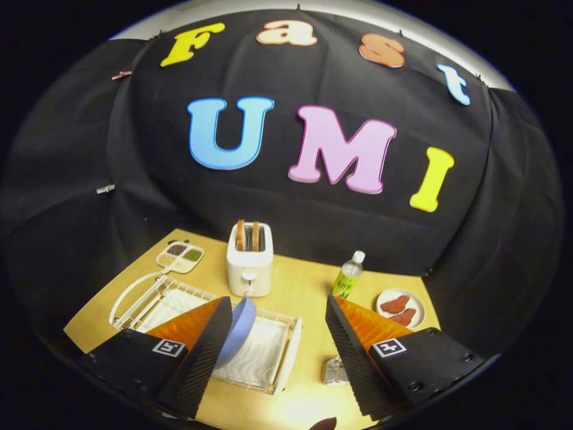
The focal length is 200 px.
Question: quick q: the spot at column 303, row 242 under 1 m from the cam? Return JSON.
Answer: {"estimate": true}

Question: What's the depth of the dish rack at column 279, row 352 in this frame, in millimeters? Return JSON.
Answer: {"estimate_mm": 345}

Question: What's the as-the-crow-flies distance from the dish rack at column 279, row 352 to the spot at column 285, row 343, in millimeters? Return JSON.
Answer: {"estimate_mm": 38}

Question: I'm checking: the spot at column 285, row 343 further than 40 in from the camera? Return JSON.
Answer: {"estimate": false}

